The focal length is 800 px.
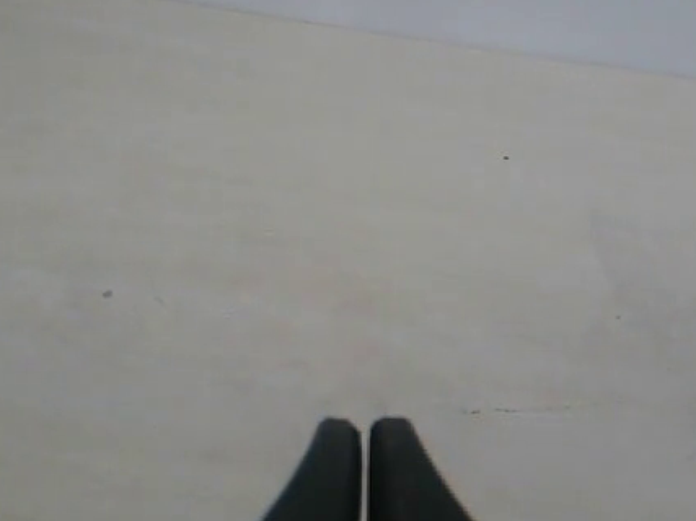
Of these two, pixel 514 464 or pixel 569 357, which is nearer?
pixel 514 464

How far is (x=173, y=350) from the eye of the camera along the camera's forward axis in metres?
0.360

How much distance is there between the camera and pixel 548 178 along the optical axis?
20.21 inches

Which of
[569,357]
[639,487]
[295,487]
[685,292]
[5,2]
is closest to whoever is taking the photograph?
[295,487]

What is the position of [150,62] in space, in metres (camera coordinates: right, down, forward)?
(-0.139, -0.140, 0.577)

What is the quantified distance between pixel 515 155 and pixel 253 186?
180 millimetres

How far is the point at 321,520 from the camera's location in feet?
0.283

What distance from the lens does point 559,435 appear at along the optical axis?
0.344 metres

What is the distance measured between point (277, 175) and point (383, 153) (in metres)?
0.075

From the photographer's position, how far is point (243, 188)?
467 mm

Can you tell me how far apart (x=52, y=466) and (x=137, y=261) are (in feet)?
0.409

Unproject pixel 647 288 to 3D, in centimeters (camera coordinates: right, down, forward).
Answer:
(16.3, 1.6, 43.2)

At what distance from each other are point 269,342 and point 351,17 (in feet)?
1.232

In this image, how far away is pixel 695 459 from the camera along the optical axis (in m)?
0.341

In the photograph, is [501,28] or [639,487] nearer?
[639,487]

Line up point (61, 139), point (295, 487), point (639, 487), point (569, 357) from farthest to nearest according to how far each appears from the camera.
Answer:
point (61, 139) → point (569, 357) → point (639, 487) → point (295, 487)

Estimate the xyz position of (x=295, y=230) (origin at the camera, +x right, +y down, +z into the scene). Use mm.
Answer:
(-28, -17, 440)

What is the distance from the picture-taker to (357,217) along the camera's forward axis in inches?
17.95

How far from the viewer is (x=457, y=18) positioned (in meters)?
0.648

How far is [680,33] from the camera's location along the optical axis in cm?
63.4

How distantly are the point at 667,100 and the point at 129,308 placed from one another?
1.500 ft

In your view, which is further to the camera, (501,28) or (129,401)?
(501,28)

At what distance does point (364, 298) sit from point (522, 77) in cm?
30.9
